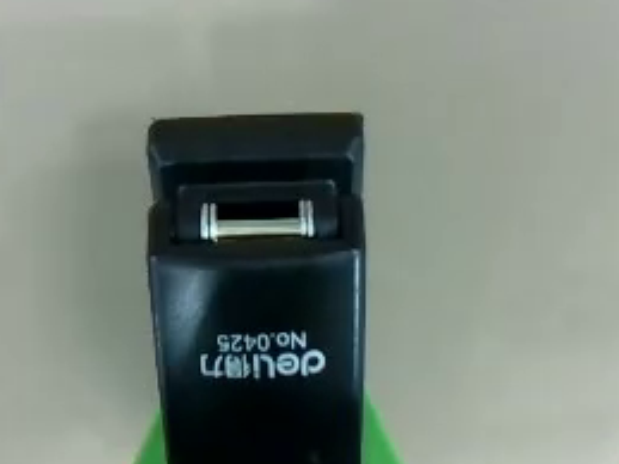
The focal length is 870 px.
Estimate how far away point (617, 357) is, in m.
0.20
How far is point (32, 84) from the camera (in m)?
0.17
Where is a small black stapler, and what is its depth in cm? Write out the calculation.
Location: (256, 321)
Edge pixels: (155, 423), (363, 416)
Size in the image = sqrt((363 - 155)^2 + (423 - 416)^2) = 208 px
Actual size: about 2.8 cm
Distance from the camera = focal length * actual size / size in the image = 870 * 2.8 / 208 = 11.7 cm
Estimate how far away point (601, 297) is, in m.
0.19
